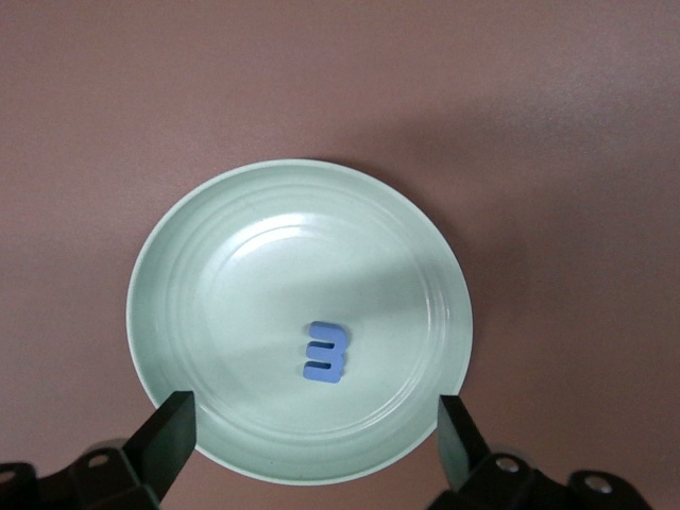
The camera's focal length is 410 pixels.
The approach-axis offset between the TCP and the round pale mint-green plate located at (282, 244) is 91 millimeters.
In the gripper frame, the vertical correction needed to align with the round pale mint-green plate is 63 millimeters up.
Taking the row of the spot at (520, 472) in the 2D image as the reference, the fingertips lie above it.
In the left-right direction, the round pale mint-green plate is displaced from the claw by 27 millimeters to the left.
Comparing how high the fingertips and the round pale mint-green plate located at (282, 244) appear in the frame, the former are lower.
